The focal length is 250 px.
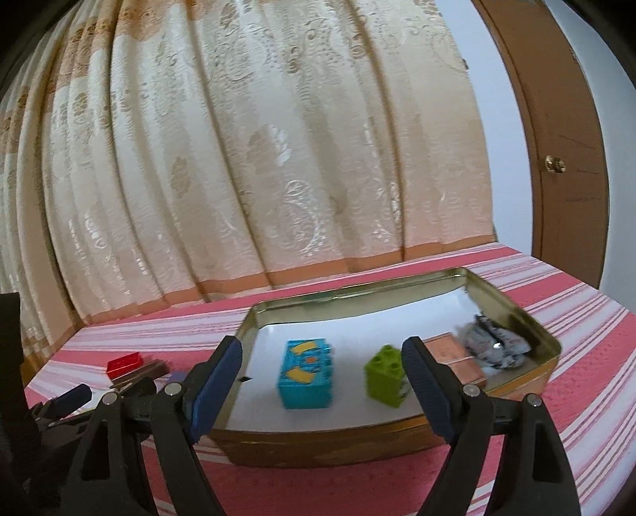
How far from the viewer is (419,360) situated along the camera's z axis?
0.294ft

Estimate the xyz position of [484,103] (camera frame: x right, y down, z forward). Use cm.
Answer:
(43.6, -45.6, 41.9)

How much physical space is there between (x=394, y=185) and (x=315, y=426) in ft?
1.34

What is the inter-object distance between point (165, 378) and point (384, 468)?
28.1cm

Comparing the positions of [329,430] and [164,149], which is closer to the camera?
[329,430]

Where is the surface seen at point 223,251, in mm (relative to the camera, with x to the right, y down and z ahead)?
(-187, -43, 442)

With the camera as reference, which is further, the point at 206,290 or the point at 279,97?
the point at 206,290

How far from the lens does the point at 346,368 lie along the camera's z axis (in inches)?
9.09

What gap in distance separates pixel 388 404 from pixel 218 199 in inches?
15.92

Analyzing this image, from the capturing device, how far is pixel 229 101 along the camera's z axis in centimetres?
34.9

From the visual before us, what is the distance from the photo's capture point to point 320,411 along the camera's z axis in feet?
0.61

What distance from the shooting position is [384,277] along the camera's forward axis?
1.426 feet

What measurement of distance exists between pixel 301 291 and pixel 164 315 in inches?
12.25

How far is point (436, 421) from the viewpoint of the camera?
0.222ft

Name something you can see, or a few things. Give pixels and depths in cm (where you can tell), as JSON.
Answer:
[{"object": "teal brick", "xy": [306, 373], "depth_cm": 19.1}, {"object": "copper box", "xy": [451, 353], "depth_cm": 19.1}, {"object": "brown door", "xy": [557, 159]}, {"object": "gold tin tray", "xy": [358, 292], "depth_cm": 30.8}, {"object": "green brick", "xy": [384, 375], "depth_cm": 16.8}, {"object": "red brick", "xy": [124, 363], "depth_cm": 25.4}]

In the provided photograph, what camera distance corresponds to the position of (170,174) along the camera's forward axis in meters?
0.41

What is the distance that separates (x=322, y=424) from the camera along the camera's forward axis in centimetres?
17.2

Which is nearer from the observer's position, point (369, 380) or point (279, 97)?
point (369, 380)
